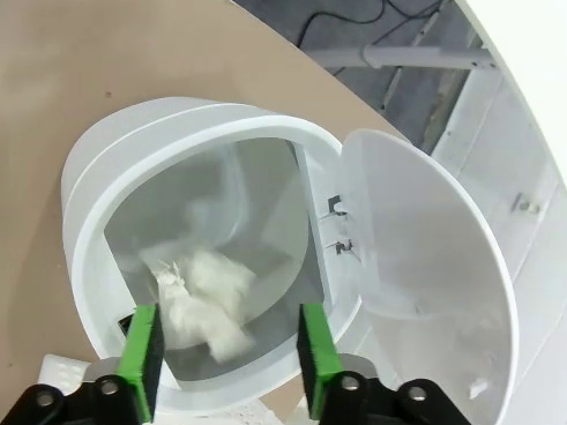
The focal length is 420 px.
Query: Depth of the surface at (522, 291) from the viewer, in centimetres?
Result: 120.1 centimetres
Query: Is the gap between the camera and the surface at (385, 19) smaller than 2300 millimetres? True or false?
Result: true
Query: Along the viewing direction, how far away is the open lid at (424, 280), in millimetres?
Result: 130 millimetres
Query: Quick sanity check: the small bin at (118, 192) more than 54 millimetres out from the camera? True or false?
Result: true
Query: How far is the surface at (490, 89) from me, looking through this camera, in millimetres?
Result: 1571 millimetres
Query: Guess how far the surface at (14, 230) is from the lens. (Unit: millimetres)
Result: 229 millimetres
